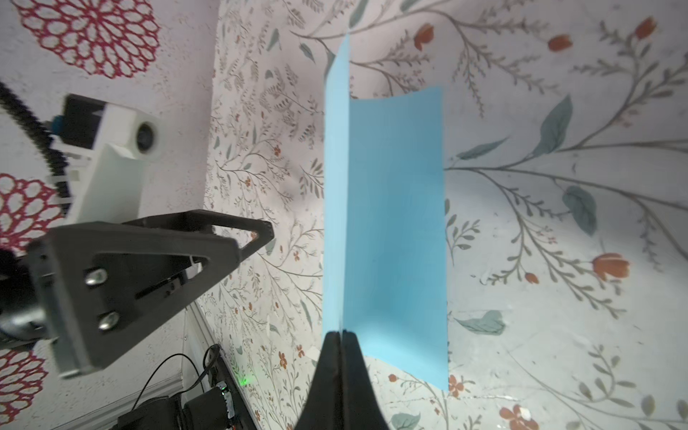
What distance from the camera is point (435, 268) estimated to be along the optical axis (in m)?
0.167

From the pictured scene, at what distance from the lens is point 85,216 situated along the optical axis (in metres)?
0.145

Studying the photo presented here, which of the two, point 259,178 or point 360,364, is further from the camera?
point 259,178

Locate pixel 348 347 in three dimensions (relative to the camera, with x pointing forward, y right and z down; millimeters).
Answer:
(82, 2, 44)

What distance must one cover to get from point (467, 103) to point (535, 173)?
5.6 cm

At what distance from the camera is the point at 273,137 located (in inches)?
12.33

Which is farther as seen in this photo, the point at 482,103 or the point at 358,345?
the point at 482,103

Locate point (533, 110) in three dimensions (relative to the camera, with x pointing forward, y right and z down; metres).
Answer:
(0.129, 0.102, -0.050)

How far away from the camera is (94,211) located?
15.0 centimetres

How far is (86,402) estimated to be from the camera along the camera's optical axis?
537mm

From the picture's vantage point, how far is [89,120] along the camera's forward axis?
15.0cm

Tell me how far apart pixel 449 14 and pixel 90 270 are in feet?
0.804

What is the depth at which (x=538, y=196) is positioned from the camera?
128mm

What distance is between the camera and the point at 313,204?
259 mm

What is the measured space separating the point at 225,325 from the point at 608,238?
1.661 feet

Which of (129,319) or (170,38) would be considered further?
(170,38)

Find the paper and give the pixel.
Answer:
(394, 223)

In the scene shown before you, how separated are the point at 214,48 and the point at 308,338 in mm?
562
